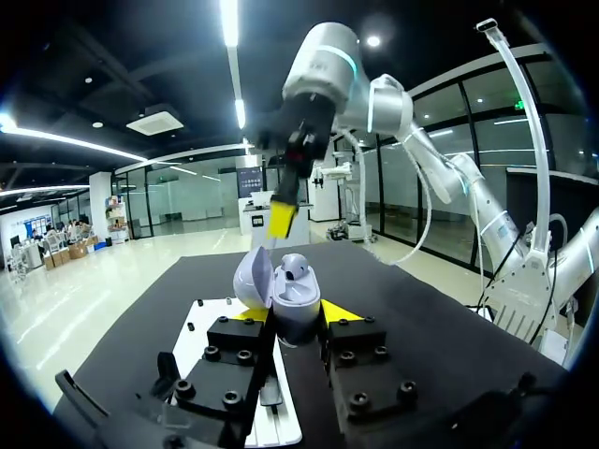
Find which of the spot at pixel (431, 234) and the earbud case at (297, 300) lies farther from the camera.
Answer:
The spot at pixel (431, 234)
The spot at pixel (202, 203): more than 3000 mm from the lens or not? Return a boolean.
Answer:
True
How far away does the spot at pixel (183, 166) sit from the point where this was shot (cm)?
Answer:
Approximately 436.8 cm
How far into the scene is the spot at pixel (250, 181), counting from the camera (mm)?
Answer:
Approximately 4073 mm
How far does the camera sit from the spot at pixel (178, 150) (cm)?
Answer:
Approximately 402.7 cm
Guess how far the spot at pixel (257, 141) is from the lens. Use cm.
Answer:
Approximately 22.4 cm
